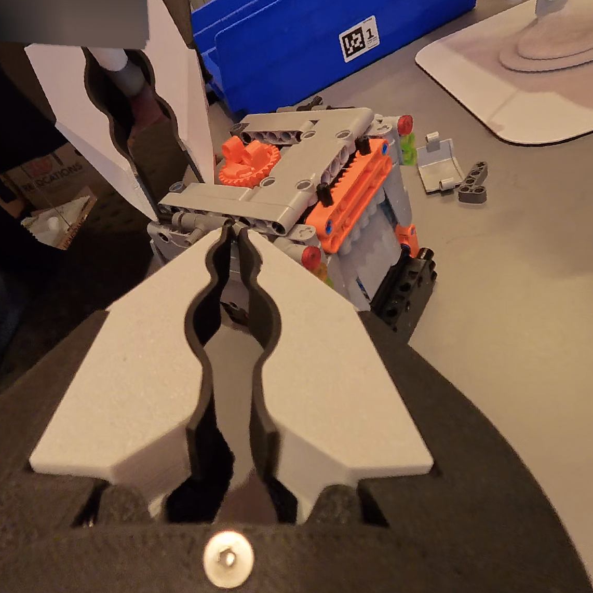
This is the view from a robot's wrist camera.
How far does the camera sit from the surface at (387, 103) (centimetres)? Reply in plain English.
The camera's distance to the surface at (387, 103) comes out to 39.0 centimetres.

Report the point-to-point distance between the surface at (546, 582) and the surface at (563, 387). In centimetres, please. Reply in plain English.
The straight-line distance between the surface at (546, 582) and the surface at (563, 387) is 14.9 centimetres.

Please tell me the depth of the surface at (546, 582) as seen from the camera. In centimetres, please. Reply in plain English.
From the lens, the surface at (546, 582) is about 5.9 centimetres away.

quick check: the surface at (542, 57) or the surface at (285, 26) closer to cam? Reply in plain English.
Measured from the camera, the closer of the surface at (542, 57) and the surface at (285, 26) is the surface at (542, 57).

